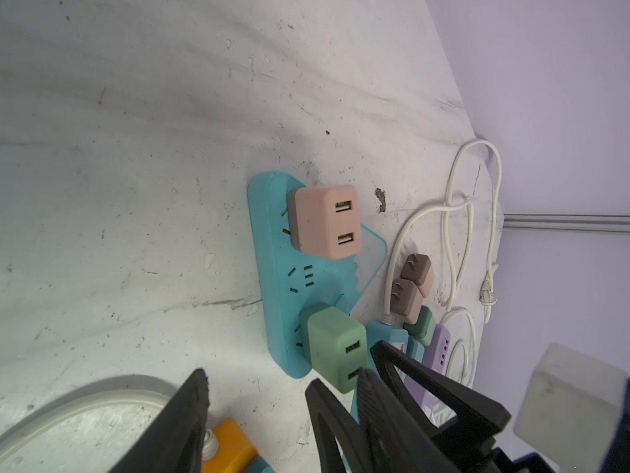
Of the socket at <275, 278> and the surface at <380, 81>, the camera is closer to the socket at <275, 278>.
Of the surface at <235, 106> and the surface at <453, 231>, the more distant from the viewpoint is the surface at <453, 231>.
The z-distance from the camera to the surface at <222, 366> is 197 mm.
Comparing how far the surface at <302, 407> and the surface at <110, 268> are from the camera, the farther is the surface at <302, 407>.
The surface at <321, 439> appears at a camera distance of 159 mm.
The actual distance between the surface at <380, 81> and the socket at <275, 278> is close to 258 mm.
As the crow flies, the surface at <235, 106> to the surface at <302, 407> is 259 mm.
